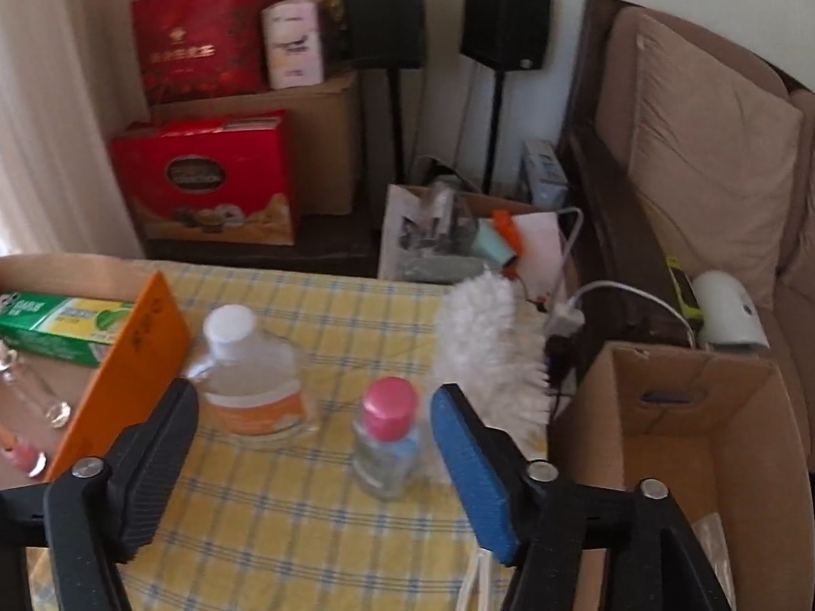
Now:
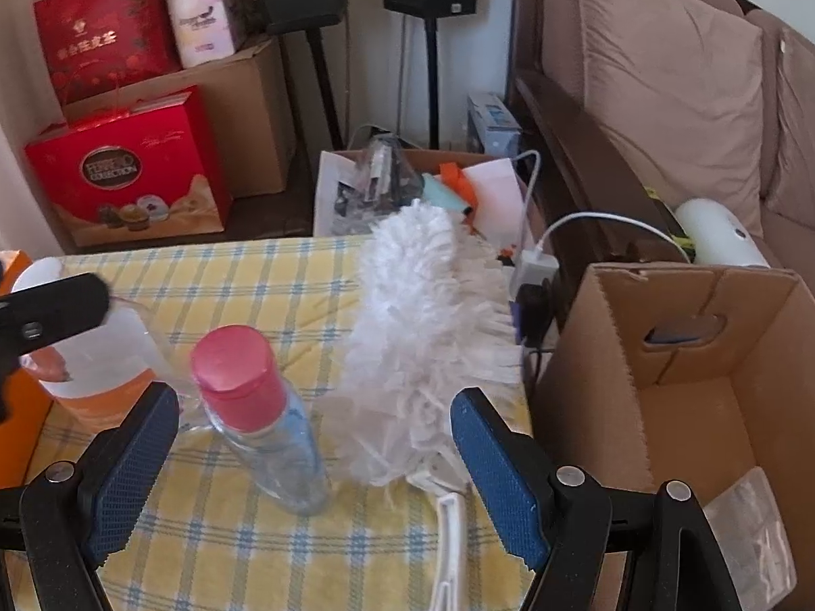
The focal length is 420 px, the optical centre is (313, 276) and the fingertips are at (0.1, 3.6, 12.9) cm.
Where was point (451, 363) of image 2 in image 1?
[504, 405]
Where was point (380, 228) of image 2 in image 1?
[458, 291]
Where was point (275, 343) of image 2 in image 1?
[366, 369]
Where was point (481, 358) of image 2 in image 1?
[524, 403]
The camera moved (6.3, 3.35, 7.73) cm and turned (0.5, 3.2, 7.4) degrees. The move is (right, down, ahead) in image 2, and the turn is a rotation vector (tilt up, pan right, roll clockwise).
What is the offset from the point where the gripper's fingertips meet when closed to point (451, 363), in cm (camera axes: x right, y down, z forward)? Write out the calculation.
In image 1: (504, 405)
Lens distortion: too large to triangulate
Depth by eye ≈ 19.1 cm
Right of the camera ≈ 6.6 cm
Down from the camera ≈ 4.2 cm
Offset = (right, down, depth) − fingertips = (6.6, 4.2, 19.1) − (0.1, 3.6, 12.9) = (6.5, 0.6, 6.2) cm
Between the fingers? no
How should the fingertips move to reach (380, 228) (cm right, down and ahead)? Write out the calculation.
In image 1: (458, 291)
Lens distortion: too large to triangulate
Depth by eye ≈ 28.2 cm
Right of the camera = (x − centre x) × depth / focal length = (380 − 313) × 28.2 / 420 = 4.5 cm
Down from the camera = (y − centre y) × depth / focal length = (228 − 276) × 28.2 / 420 = -3.2 cm
Offset = (right, down, depth) − fingertips = (4.5, -3.2, 28.2) − (0.1, 3.6, 12.9) = (4.4, -6.8, 15.3) cm
Between the fingers? no
